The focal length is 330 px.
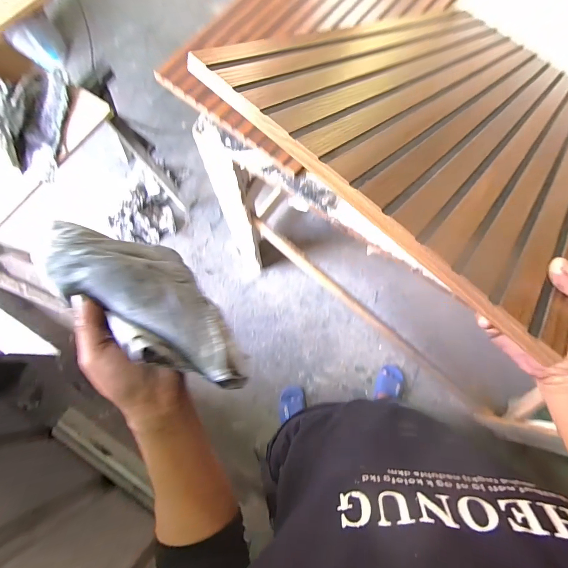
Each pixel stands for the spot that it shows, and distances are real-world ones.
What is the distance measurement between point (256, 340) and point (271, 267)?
0.33 m

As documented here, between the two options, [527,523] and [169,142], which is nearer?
[527,523]

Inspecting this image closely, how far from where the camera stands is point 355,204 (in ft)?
0.83

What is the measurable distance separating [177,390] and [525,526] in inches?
10.14

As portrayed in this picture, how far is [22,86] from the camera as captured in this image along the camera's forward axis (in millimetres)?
934

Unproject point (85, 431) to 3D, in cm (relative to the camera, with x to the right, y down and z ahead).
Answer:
(-54.6, 40.5, 89.5)

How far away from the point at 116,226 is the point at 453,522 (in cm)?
153.4

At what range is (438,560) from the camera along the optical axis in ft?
0.60

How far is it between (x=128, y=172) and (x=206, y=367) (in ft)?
5.37

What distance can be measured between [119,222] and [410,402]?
1.45 meters

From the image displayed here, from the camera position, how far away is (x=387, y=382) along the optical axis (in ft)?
4.23

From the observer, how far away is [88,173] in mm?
1318

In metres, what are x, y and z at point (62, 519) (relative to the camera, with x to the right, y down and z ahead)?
(-0.415, 0.441, 0.609)

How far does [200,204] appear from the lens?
154.1 centimetres

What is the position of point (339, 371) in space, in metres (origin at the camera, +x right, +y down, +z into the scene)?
(0.222, 0.353, 1.314)

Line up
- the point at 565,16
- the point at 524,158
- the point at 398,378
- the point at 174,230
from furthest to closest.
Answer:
the point at 174,230 → the point at 398,378 → the point at 565,16 → the point at 524,158

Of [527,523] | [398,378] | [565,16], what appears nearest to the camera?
[527,523]

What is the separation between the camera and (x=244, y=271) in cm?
143.0

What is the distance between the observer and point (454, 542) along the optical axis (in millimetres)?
193

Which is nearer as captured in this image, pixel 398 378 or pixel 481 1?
pixel 481 1

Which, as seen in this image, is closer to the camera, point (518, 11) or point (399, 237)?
point (399, 237)

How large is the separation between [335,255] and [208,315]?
1.22 meters

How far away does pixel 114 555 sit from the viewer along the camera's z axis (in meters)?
0.64
